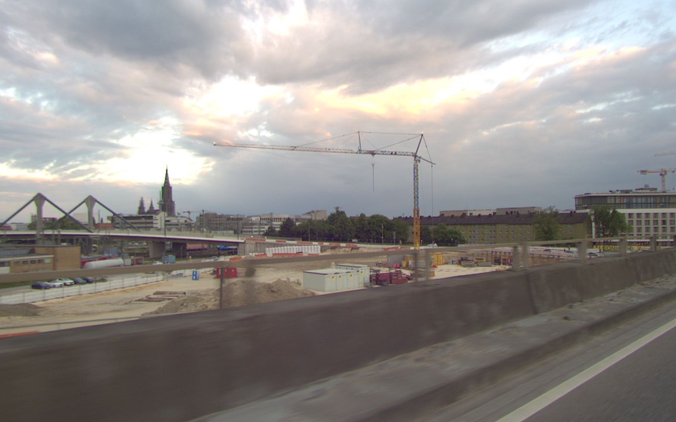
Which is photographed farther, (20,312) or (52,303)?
(52,303)

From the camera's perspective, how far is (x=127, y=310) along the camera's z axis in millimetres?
58943

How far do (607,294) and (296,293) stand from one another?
1657 inches

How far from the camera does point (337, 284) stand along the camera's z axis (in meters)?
72.4

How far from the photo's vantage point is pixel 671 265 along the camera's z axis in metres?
11.4

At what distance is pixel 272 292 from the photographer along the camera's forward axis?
1899 inches

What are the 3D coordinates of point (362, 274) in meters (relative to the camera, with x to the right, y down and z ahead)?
(3.94, 10.32, 75.94)

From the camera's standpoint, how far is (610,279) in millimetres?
8444

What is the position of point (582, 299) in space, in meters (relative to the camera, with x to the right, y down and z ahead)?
(3.89, 1.38, 7.39)

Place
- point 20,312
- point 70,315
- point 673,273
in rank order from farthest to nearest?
point 20,312, point 70,315, point 673,273

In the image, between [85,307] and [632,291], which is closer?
[632,291]

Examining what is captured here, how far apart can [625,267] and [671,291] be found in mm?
805

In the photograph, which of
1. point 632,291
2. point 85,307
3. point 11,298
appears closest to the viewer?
point 632,291

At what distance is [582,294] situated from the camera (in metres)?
7.58

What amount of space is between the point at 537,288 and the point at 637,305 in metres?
1.99

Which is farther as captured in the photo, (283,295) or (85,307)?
(85,307)

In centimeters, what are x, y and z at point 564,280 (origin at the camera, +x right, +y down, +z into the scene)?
(352, 105, 718)

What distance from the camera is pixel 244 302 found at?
46.3 metres

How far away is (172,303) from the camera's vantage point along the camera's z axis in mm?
46635

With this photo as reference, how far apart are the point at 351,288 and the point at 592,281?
66.0m

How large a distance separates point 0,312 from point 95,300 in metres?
19.1

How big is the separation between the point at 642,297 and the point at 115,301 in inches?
3123

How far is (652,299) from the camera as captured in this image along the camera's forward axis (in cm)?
783
